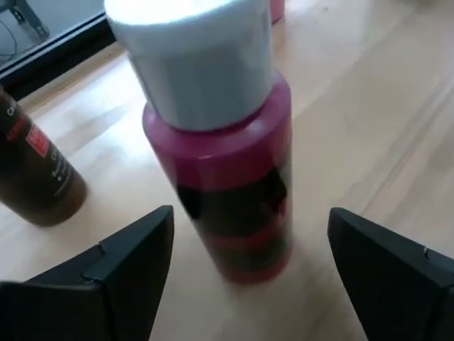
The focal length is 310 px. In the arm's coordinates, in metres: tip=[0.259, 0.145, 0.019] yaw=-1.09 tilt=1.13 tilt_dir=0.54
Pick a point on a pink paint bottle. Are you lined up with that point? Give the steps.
Pink paint bottle: pixel (217, 118)
Spot straight below the gripper: (257, 261)
Error right in the image ≈ -0.003 m
Error up in the image ≈ -0.011 m, after correcting for the viewing angle (in raw pixels, the point is above the landing spot)
Image right, in the arm's axes = (cos(yaw), sin(yaw)) = (cos(-1.09), sin(-1.09)) = (0.462, -0.887)
Image up, in the arm's axes = (-sin(yaw), cos(yaw)) = (0.887, 0.462)
Move = error right × image right + error up × image up = -0.003 × (0.462, -0.887) + (-0.011) × (0.887, 0.462) = (-0.011, -0.002) m
Goal = tip + move = (0.259, 0.145) + (-0.011, -0.002) = (0.248, 0.143) m
Distance to move = √((-0.011)² + (-0.002)²) = 0.011 m
Lined up (within 0.02 m)? 0.011 < 0.02, so yes
